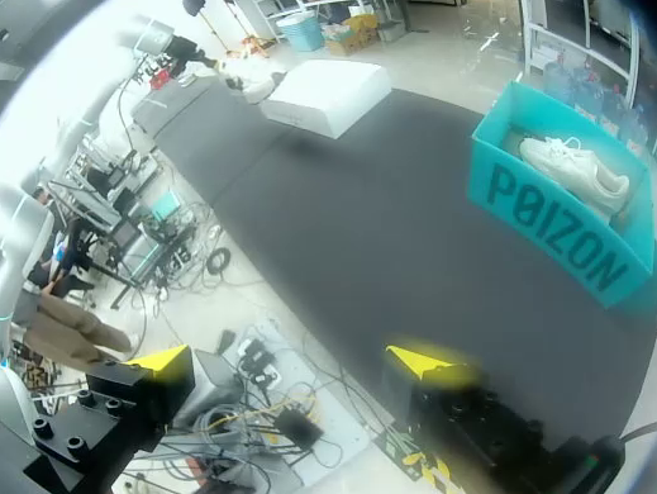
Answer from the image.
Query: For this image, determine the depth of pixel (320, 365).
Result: About 110.8 centimetres.
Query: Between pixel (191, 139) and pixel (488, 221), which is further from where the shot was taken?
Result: Pixel (191, 139).
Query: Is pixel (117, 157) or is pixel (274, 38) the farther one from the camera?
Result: Pixel (274, 38).
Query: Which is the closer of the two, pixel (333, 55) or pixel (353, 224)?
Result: Pixel (353, 224).
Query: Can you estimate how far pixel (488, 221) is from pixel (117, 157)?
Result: About 449.1 centimetres.
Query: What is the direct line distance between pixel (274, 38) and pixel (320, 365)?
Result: About 528.5 centimetres.
